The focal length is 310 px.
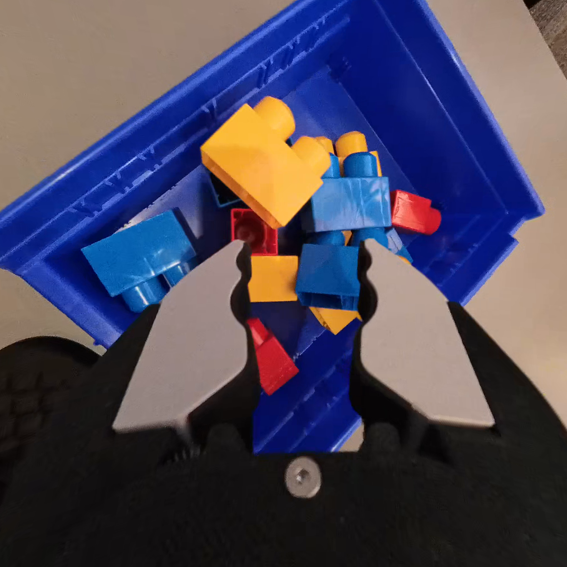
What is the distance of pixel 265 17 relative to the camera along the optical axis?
0.25m

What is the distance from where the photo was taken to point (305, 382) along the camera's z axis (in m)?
0.26

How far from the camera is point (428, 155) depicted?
0.26 m

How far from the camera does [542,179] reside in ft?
1.11

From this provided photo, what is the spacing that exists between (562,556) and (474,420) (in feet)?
0.07

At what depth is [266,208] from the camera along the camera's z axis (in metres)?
0.18

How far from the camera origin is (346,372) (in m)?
0.23

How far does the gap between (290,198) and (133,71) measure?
0.17 meters

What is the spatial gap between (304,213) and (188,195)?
98mm

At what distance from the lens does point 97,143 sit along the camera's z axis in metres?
0.15

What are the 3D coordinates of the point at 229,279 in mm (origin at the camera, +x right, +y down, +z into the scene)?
(-17, -2, 105)

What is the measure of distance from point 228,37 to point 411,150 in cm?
18.3

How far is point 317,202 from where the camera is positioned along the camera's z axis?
21.3cm

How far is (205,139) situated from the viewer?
215mm

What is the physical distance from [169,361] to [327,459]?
1.72 inches

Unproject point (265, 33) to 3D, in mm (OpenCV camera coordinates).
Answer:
(-9, -137, 159)

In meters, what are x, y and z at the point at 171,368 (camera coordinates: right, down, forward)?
(-0.026, 0.019, 0.077)

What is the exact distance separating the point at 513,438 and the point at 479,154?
23.4cm
